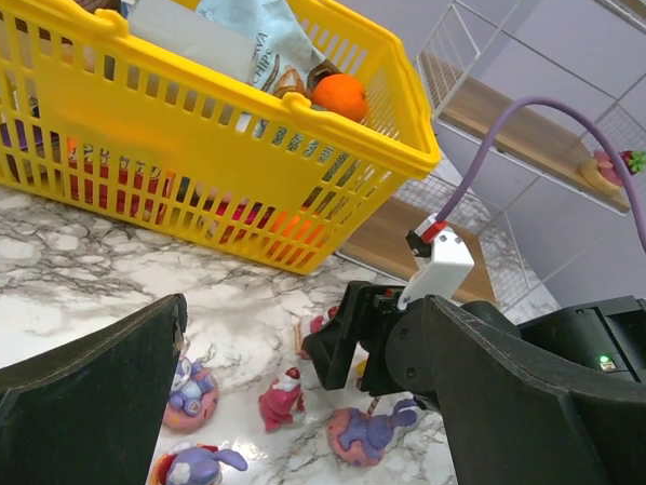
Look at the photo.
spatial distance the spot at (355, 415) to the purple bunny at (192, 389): 16.9 cm
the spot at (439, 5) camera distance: 77.8 cm
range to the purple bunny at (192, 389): 37.4 cm
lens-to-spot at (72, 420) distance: 8.3 cm
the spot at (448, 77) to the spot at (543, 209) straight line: 49.8 cm
